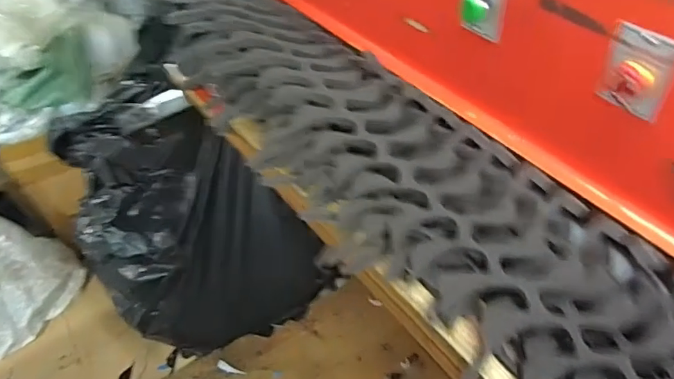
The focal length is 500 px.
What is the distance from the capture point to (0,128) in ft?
5.283

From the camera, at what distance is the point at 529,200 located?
0.643m

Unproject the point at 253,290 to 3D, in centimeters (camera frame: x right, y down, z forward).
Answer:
(-25.2, 30.4, 151.1)

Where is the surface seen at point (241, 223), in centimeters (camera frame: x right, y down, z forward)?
(-26.1, 9.2, 137.3)

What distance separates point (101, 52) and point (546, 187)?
5.192 ft

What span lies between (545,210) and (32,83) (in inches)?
62.02

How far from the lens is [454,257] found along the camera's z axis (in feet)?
1.994

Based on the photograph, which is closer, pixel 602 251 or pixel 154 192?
pixel 602 251

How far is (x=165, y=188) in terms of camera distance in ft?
4.391

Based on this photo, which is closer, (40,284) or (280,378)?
(280,378)

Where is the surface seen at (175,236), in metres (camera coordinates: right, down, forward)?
(-0.415, 0.121, 1.290)

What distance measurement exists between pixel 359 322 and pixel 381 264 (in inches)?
39.87

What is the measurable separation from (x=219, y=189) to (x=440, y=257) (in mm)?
822

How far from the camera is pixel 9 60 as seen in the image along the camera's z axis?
145.7 cm

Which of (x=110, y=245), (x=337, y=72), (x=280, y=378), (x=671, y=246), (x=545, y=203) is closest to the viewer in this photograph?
(x=671, y=246)

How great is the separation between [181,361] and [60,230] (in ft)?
2.105

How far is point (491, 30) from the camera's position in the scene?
2.112 feet

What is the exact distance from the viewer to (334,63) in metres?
0.820

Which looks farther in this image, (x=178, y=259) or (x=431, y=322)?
(x=178, y=259)

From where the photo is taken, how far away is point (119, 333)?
5.840 feet

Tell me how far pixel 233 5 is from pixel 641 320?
80.5 cm

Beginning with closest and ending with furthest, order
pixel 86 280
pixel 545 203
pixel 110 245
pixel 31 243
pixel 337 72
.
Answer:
pixel 545 203
pixel 337 72
pixel 110 245
pixel 31 243
pixel 86 280

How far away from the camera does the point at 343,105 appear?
0.729m
